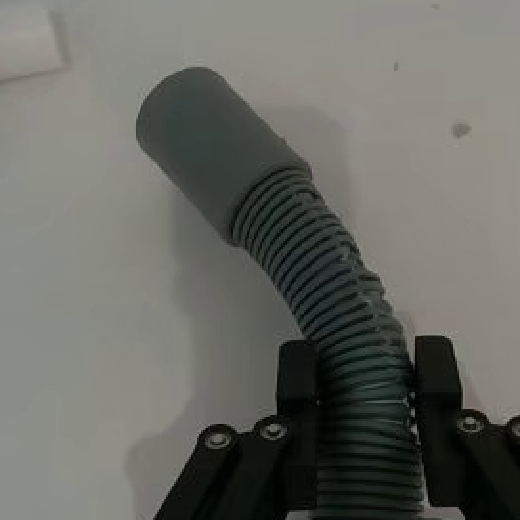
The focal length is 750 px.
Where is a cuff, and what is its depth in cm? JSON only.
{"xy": [205, 138], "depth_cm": 17.4}
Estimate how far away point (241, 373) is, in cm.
16.8
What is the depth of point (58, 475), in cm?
15.9
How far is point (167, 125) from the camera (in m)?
0.177
